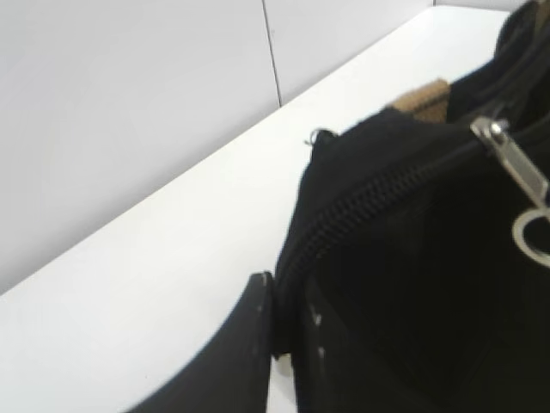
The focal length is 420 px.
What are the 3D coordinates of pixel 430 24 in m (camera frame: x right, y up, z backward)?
(0.211, 0.235, -0.587)

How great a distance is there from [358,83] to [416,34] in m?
0.14

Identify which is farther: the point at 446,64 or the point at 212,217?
the point at 446,64

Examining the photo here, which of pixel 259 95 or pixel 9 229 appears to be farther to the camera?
pixel 259 95

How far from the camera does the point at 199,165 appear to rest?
41.9 cm

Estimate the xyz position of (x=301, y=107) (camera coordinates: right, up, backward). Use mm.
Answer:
(26, 97, -474)

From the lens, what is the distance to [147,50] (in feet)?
1.43

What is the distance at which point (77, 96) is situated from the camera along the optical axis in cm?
40.3

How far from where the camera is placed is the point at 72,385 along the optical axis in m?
0.27

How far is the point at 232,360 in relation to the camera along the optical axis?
76mm

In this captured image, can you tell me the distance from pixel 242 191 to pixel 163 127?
0.15 meters

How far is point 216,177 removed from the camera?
403mm

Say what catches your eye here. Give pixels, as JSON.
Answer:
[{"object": "zipper", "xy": [387, 193]}]

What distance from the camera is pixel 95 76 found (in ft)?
1.34

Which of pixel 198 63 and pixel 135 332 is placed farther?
pixel 198 63

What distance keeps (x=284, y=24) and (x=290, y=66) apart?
2.06 inches

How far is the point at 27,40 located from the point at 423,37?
1.504ft

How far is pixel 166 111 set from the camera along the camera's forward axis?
0.48 metres
